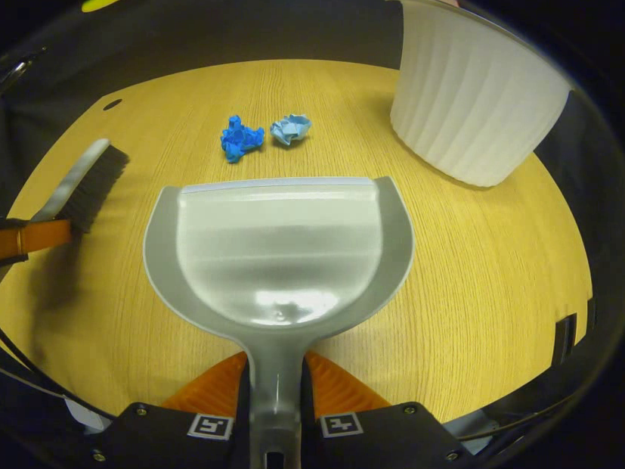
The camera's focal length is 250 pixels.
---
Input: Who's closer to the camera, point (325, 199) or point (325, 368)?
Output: point (325, 368)
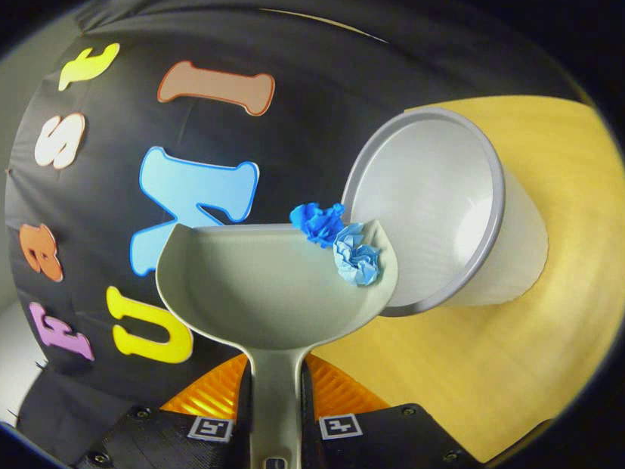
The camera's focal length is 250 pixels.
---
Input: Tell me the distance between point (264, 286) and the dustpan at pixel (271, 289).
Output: approx. 0.006 m
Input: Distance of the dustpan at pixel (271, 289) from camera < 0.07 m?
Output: no
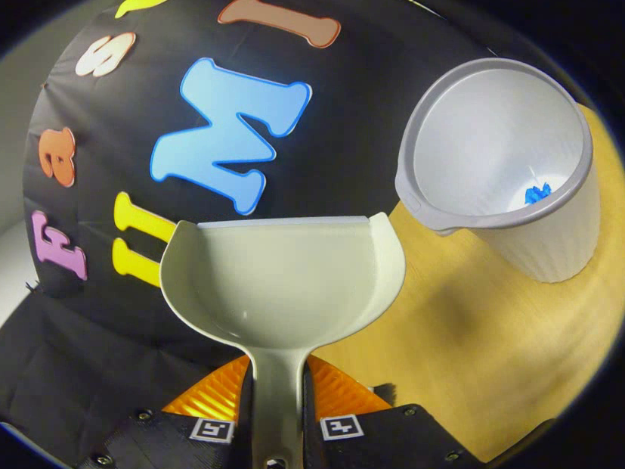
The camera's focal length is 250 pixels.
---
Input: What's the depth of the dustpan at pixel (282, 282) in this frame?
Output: approx. 0.165 m
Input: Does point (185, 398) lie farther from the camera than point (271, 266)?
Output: no
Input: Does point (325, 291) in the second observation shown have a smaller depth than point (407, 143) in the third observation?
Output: yes
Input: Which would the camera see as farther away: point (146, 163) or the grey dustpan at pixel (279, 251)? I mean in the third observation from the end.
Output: point (146, 163)
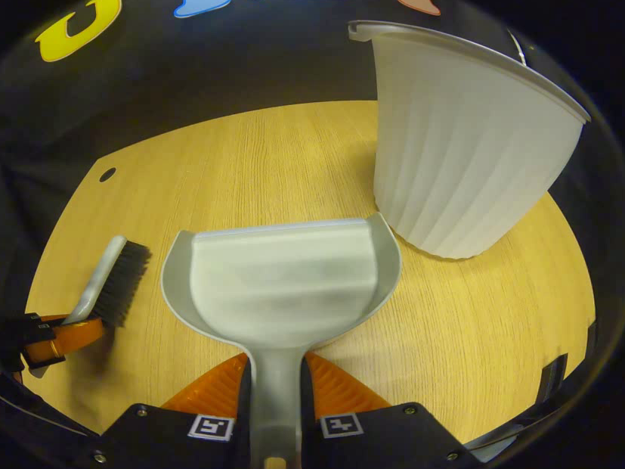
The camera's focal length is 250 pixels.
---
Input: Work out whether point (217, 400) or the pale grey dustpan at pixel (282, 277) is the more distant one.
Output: the pale grey dustpan at pixel (282, 277)
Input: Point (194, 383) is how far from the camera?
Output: approx. 0.086 m
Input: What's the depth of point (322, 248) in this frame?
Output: approx. 0.200 m
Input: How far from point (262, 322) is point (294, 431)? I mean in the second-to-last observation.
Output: approx. 0.084 m
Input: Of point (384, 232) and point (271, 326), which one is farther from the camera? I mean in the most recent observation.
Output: point (384, 232)
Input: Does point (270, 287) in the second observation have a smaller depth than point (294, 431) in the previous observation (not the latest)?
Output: no
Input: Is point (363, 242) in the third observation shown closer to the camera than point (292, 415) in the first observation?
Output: no
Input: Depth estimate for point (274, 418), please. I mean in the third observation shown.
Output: approx. 0.083 m
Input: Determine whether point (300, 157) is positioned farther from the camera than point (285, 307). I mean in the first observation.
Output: yes
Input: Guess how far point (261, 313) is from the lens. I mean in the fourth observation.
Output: approx. 0.169 m
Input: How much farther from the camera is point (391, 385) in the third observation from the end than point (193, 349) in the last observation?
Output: 0.215 m
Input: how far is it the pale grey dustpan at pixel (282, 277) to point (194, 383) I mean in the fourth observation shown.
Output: approx. 0.112 m
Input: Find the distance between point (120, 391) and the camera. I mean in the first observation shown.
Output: approx. 0.112 m
